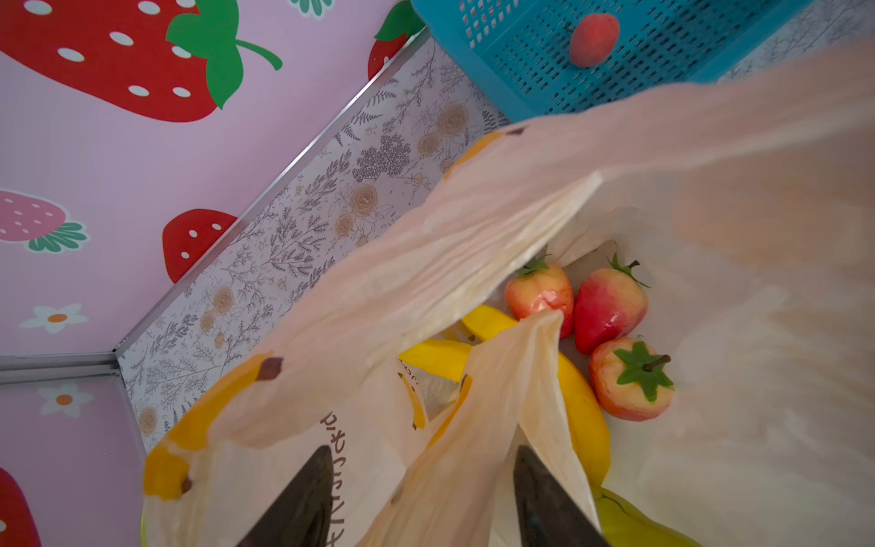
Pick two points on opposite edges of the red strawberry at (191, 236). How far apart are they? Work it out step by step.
True size ≈ 6.7 cm
Endpoints: (173, 219), (206, 251)
Size in the image = √((206 − 173)² + (251 − 219)²) = 46 px
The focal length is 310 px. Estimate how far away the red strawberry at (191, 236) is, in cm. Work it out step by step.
Depth = focal length × true size ÷ size in the image = 310 × 6.7 ÷ 46 = 45.2 cm
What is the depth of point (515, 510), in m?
0.098
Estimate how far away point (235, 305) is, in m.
0.454
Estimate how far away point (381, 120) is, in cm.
42.0
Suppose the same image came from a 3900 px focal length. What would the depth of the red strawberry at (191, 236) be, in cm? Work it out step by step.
Depth = focal length × true size ÷ size in the image = 3900 × 6.7 ÷ 46 = 568.0 cm
